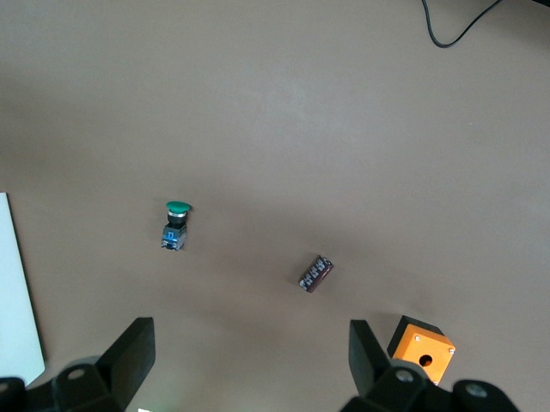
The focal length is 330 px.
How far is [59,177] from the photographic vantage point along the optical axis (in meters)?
0.590

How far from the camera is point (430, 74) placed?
527 millimetres

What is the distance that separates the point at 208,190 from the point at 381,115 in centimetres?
31.5

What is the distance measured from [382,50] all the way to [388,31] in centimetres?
2.9

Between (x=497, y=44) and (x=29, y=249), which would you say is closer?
(x=497, y=44)

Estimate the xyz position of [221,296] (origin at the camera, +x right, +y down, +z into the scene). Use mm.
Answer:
(-102, 164, 610)

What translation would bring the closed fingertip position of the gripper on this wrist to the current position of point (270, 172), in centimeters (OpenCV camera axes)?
(-0.1, -11.8, 40.3)

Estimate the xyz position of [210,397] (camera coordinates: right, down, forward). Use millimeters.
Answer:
(-129, 373, 645)

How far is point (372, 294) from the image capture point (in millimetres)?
592

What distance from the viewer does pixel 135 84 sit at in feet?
1.825

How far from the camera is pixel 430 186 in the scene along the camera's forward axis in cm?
55.6

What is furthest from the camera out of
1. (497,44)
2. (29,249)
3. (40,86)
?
(29,249)

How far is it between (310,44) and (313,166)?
0.644 ft

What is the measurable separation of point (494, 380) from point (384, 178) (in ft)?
1.415

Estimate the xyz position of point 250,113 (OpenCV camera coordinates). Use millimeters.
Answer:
(-44, -156, 553)

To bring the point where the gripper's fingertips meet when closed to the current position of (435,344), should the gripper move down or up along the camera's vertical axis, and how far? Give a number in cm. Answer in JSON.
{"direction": "down", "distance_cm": 16.3}

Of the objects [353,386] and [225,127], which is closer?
[225,127]

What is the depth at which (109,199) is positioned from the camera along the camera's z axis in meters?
0.592

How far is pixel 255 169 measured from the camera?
568 millimetres

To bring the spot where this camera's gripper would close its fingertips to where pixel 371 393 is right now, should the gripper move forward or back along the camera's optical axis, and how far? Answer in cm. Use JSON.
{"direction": "back", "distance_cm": 6.6}

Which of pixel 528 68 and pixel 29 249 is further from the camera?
pixel 29 249

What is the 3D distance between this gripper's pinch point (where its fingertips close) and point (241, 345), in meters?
0.505

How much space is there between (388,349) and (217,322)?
31.7 cm

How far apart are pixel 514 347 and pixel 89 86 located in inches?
34.49

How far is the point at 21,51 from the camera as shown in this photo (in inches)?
21.97

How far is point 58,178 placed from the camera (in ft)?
1.937

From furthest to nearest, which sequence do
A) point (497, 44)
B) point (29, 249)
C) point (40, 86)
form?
1. point (29, 249)
2. point (40, 86)
3. point (497, 44)
